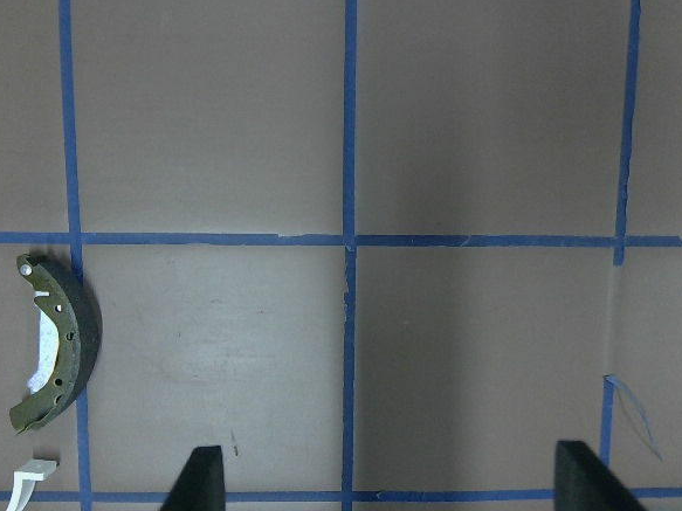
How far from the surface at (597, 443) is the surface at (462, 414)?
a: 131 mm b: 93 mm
a
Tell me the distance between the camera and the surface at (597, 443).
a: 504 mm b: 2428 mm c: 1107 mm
a
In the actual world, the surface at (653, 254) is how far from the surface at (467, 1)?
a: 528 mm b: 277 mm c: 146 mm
b
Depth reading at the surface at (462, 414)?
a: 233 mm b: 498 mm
b
